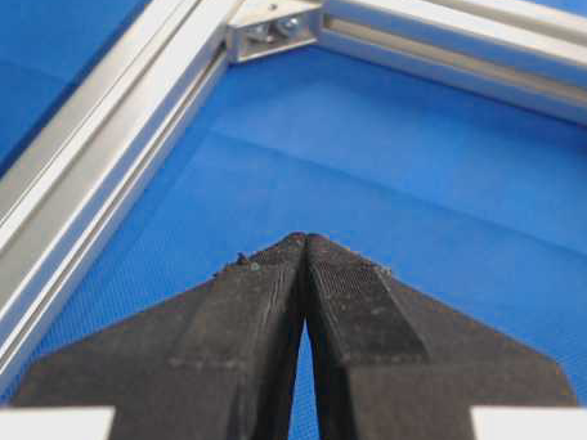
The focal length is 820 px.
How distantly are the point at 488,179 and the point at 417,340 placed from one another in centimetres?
22.1

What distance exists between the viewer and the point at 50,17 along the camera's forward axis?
0.345 metres

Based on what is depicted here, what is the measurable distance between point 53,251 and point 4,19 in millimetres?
141

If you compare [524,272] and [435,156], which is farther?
[435,156]

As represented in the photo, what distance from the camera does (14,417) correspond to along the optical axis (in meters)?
0.069

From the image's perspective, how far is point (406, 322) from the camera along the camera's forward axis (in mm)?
94

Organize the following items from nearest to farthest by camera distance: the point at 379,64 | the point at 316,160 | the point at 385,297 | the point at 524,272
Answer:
1. the point at 385,297
2. the point at 524,272
3. the point at 316,160
4. the point at 379,64

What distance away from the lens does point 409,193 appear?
29.2cm

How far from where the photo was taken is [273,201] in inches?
11.29

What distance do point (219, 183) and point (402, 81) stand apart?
9.0 centimetres

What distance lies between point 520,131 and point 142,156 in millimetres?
143

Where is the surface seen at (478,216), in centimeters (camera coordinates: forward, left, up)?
(28.7, -6.5, 0.1)

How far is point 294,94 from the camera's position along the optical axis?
32.2 centimetres

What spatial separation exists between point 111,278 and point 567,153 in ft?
0.568

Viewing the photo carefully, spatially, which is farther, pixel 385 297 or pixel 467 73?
pixel 467 73

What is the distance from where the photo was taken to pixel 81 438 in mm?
67

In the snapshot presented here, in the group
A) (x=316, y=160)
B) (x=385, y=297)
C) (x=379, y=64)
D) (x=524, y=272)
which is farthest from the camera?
(x=379, y=64)

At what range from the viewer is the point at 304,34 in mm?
332

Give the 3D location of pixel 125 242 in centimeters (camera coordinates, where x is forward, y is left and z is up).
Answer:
(27.3, 5.6, -0.7)

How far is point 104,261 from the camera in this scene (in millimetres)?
267

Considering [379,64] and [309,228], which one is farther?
[379,64]

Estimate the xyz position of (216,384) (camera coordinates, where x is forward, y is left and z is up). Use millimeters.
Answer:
(74, 7, -15)

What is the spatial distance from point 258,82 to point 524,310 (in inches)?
5.37
